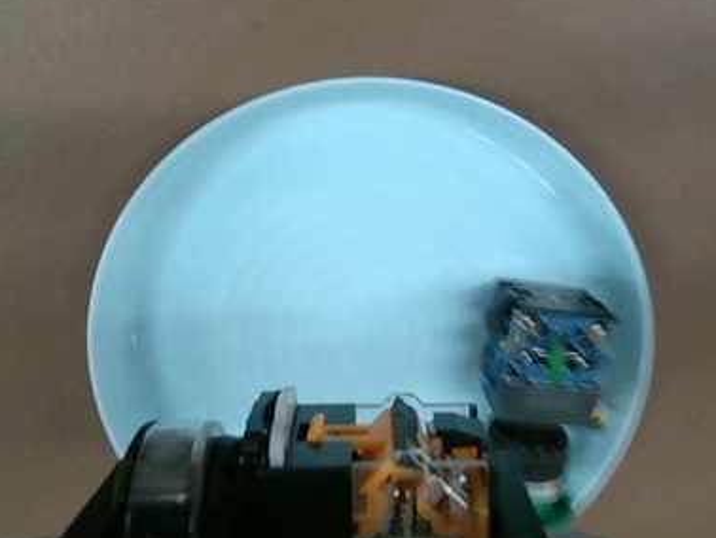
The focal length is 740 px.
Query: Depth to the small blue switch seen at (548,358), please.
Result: 23.2 cm
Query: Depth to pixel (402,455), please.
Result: 12.8 cm
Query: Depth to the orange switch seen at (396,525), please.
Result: 12.6 cm
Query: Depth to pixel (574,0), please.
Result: 22.5 cm
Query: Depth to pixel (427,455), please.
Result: 12.9 cm
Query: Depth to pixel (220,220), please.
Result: 24.4 cm
